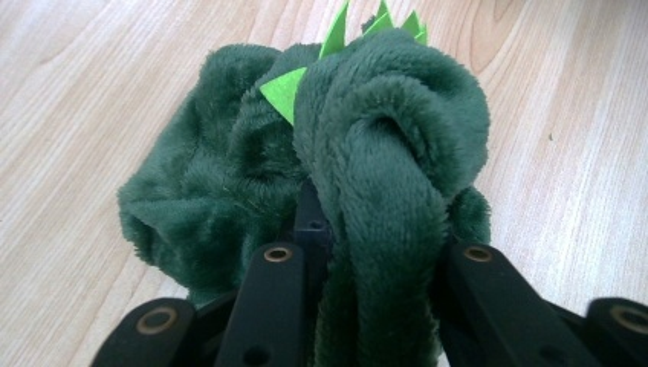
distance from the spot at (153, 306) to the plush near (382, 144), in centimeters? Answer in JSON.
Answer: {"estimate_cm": 5.5}
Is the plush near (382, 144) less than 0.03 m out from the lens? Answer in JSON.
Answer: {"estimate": false}
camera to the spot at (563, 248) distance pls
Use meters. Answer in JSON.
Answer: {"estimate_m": 0.170}
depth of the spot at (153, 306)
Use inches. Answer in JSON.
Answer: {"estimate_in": 2.4}
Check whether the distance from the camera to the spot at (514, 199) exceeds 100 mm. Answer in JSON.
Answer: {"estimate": true}
